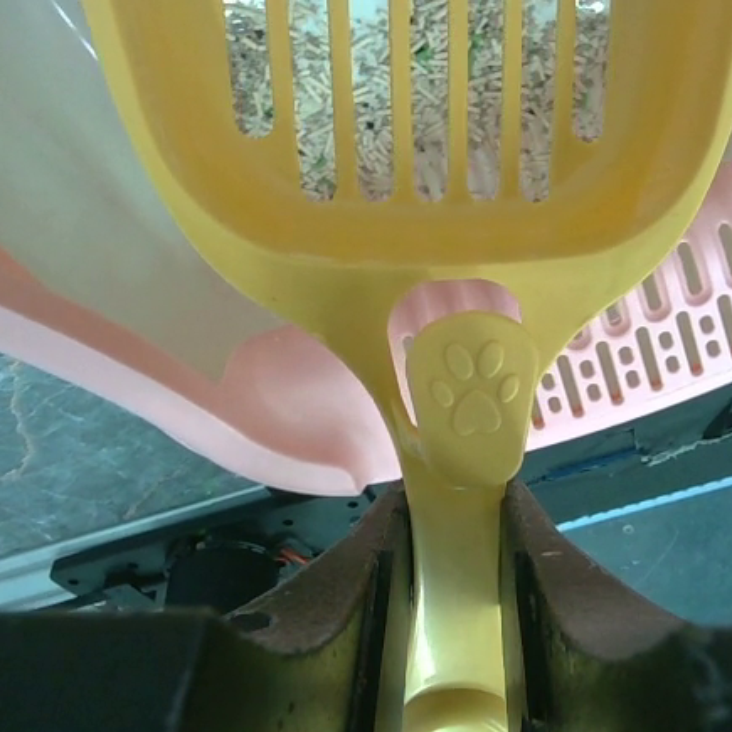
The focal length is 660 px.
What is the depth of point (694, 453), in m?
0.40
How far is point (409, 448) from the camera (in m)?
0.12
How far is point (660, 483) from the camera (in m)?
0.42
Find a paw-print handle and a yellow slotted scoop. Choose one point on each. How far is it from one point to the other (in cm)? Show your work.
Paw-print handle: pixel (472, 366), depth ≈ 11.1 cm
Yellow slotted scoop: pixel (328, 265), depth ≈ 10.5 cm
Gap in the image plane ≈ 2.8 cm
Depth gap = 11.1 − 10.5 = 0.6 cm
Total distance = √(gap in the image plane² + depth gap²) = √(2.8² + 0.6²) = 2.9 cm
